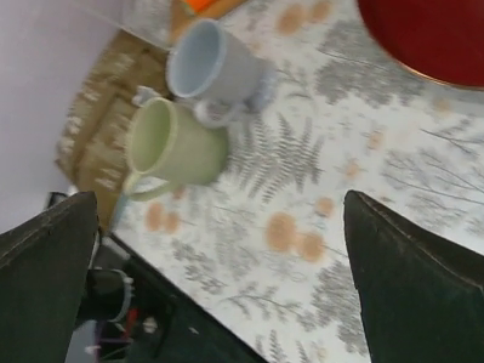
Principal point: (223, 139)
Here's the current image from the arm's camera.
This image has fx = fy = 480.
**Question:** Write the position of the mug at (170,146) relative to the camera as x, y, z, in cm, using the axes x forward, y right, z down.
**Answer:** [49.7, -5.5, 0.8]

